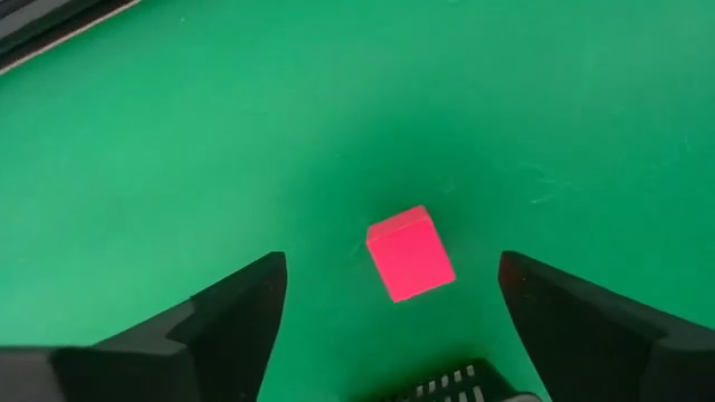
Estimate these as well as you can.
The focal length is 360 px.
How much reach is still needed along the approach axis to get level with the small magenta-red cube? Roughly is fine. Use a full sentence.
For the fingertips to be even with the small magenta-red cube, the arm must advance 42mm.

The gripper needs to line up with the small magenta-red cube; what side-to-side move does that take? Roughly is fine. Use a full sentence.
Taken left-right from the claw, the small magenta-red cube is located 11mm right.

